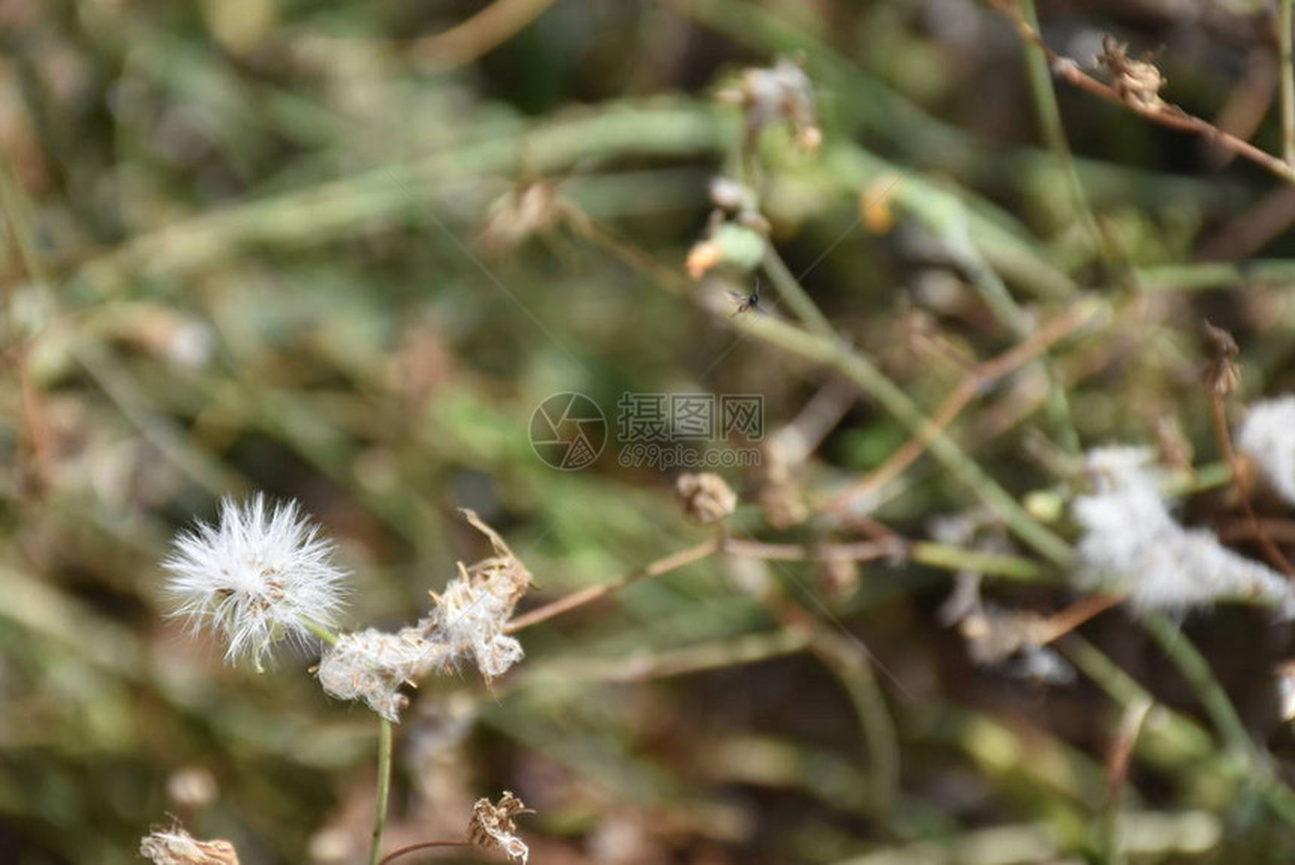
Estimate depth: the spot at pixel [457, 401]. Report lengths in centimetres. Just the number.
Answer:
33.6
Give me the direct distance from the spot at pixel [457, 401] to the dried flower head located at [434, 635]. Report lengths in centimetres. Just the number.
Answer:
11.0
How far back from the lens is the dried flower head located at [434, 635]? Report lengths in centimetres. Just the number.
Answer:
23.2
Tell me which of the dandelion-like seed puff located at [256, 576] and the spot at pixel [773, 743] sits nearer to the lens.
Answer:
dandelion-like seed puff located at [256, 576]
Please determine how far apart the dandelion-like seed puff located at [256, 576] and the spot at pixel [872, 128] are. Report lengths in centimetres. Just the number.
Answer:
17.0
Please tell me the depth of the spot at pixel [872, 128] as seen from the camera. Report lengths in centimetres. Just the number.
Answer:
34.3
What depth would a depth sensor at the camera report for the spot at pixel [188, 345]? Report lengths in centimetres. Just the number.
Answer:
33.5
